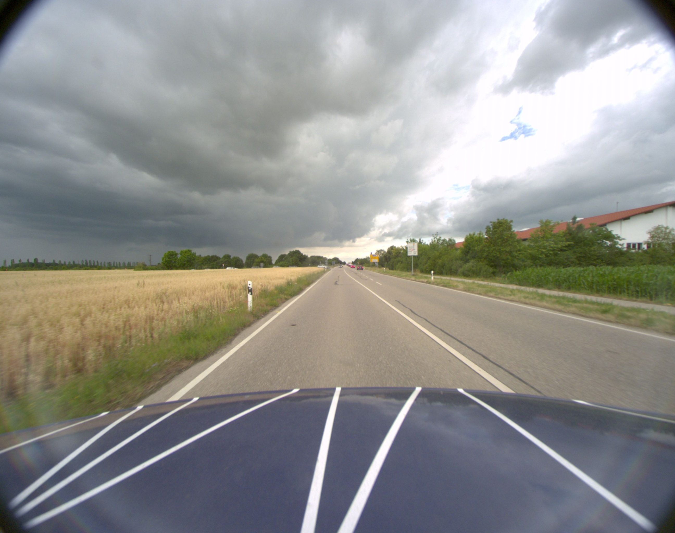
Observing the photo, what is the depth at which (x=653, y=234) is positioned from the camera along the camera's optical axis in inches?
1155

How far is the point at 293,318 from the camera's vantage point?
299 inches

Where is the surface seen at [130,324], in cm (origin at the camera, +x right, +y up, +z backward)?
(-460, -123, -525)

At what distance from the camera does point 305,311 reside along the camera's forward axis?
8732 mm

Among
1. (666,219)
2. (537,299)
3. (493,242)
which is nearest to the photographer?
(537,299)

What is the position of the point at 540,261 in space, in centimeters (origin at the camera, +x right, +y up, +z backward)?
(2207, 87, -2599)

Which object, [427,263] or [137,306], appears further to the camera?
[427,263]

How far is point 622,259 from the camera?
2444 cm

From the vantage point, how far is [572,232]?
27092 millimetres

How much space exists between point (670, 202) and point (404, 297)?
4879 cm

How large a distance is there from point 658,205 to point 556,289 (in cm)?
3508

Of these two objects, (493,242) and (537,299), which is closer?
(537,299)

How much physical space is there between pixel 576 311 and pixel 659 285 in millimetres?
7052

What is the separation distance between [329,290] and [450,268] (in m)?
24.4

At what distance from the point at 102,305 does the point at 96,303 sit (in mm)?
151

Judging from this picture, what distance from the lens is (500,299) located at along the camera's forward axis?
10.3 metres

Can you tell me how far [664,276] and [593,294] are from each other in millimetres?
2349

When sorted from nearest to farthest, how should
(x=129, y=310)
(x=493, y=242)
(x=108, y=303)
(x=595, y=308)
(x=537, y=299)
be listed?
(x=129, y=310) < (x=108, y=303) < (x=595, y=308) < (x=537, y=299) < (x=493, y=242)

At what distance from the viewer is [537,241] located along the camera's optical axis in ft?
90.5

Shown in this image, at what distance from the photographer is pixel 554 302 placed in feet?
28.3

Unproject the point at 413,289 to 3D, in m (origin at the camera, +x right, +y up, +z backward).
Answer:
(4.86, -1.29, -15.44)

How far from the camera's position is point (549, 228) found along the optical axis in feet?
88.3

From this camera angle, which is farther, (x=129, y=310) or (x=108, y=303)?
(x=108, y=303)
